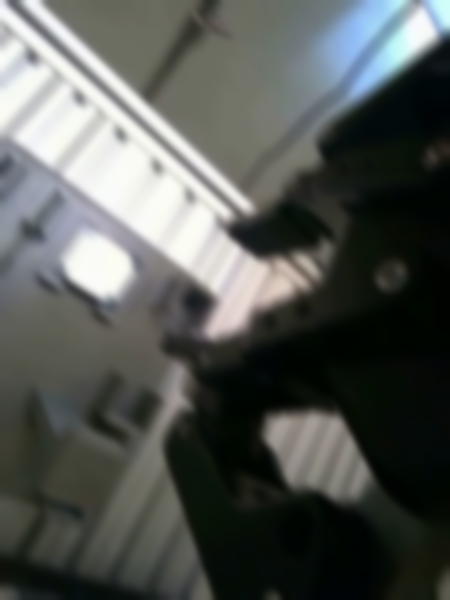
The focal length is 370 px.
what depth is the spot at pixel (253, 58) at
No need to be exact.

Roughly 1437 millimeters.

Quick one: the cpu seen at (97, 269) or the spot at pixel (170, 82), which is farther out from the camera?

The spot at pixel (170, 82).

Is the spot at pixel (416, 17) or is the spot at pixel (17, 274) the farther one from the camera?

The spot at pixel (416, 17).

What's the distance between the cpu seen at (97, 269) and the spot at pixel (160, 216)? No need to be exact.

Roughly 84 millimeters.

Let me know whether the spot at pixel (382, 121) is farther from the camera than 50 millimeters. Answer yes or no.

Yes.

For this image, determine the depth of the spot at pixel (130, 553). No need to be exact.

Roughly 314 millimeters.

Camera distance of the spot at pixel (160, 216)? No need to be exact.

Roughly 335 millimeters.

